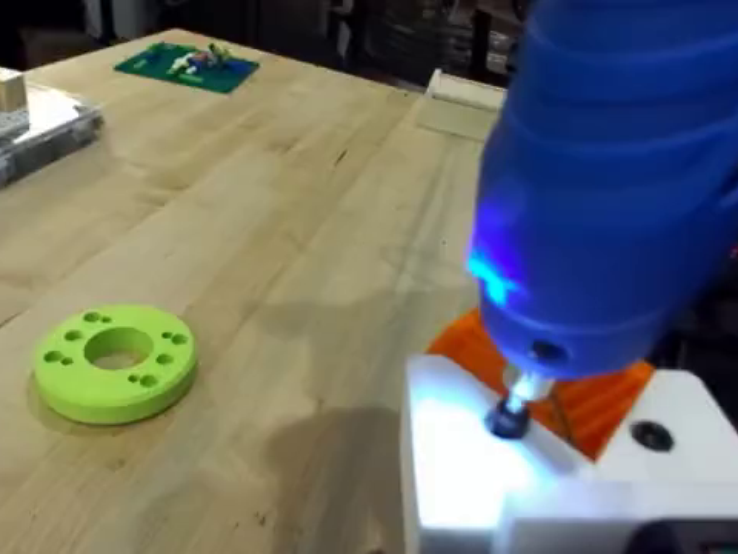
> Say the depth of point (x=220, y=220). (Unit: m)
0.514
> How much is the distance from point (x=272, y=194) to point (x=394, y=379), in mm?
267
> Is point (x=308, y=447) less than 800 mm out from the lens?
yep
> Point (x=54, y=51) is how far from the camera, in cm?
205.4
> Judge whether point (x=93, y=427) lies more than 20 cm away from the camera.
yep
